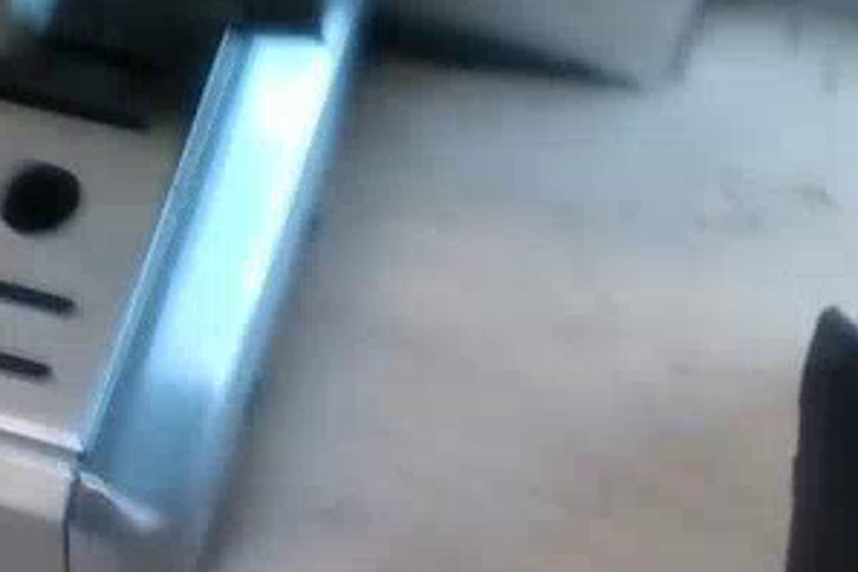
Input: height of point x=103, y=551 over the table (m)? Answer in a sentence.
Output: Its height is 0.045 m.
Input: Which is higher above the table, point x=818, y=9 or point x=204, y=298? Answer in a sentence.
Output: It's point x=204, y=298.
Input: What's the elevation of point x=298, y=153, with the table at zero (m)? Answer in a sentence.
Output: Its height is 0.052 m.
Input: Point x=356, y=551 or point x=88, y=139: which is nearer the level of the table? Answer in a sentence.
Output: It's point x=356, y=551.
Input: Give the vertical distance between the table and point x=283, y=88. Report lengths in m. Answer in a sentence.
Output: It's 0.054 m up.
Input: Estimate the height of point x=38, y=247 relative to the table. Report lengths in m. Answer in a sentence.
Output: Its height is 0.058 m.
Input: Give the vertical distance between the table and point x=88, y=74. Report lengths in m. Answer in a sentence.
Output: Its height is 0.057 m.
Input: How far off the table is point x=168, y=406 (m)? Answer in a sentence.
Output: It's 0.054 m up.
